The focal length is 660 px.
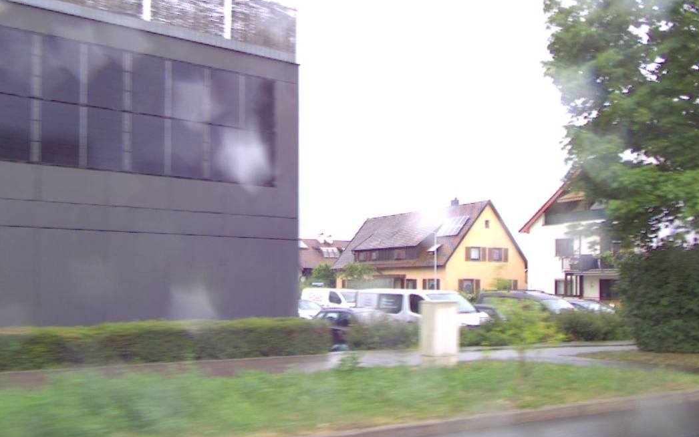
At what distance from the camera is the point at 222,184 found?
46.3ft

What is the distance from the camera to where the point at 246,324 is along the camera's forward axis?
12690 millimetres

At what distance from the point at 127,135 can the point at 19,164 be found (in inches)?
85.4

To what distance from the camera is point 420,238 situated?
5875cm

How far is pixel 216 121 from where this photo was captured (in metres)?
14.0

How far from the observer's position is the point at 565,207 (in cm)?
4856

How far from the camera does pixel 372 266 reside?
63.6 meters

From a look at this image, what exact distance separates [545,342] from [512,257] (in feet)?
170

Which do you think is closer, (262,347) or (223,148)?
(262,347)

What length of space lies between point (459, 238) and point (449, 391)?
49.1 meters

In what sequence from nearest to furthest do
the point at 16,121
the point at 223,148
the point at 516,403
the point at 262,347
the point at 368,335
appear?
the point at 516,403
the point at 16,121
the point at 262,347
the point at 223,148
the point at 368,335

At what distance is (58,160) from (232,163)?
368 centimetres

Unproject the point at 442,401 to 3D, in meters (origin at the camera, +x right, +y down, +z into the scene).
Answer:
(0.96, 1.84, 6.90)

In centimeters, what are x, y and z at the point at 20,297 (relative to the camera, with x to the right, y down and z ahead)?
(-597, 135, 1127)

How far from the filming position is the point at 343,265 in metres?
59.1

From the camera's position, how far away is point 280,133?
15.1 m

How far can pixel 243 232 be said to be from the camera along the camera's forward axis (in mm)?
14276

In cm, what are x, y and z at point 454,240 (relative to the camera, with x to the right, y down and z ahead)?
(838, 181, 5544)

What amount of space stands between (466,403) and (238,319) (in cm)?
674

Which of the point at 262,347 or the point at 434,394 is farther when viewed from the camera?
the point at 262,347

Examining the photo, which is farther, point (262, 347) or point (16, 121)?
point (262, 347)

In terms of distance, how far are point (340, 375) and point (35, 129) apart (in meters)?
7.16

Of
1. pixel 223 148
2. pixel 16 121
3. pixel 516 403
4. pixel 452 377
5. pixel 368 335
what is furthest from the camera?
pixel 368 335
